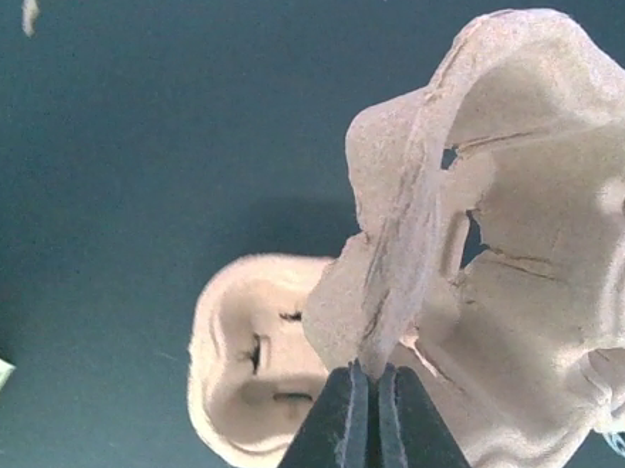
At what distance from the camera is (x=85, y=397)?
0.332 m

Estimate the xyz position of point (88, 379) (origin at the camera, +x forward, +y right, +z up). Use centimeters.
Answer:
(33.4, -12.8, -8.3)

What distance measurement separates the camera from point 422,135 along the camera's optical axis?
8.6 centimetres

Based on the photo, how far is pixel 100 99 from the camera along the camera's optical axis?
0.360 metres

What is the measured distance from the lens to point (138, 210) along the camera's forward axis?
1.152ft

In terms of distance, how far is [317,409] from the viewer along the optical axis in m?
0.079

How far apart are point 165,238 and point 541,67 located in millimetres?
284

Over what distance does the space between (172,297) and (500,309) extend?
0.789 feet

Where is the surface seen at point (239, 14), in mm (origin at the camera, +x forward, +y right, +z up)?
(376, -50, 150)

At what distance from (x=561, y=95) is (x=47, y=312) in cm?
31.6

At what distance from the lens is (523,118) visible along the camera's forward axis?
121mm

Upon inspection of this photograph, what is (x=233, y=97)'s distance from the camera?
36.7 centimetres

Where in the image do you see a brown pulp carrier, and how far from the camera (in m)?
[533, 214], 0.141 m

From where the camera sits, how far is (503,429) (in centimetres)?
12.4

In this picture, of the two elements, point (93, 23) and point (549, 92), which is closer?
point (549, 92)

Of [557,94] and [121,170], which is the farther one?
[121,170]

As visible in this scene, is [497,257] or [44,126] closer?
[497,257]

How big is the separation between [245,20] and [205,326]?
0.695 feet
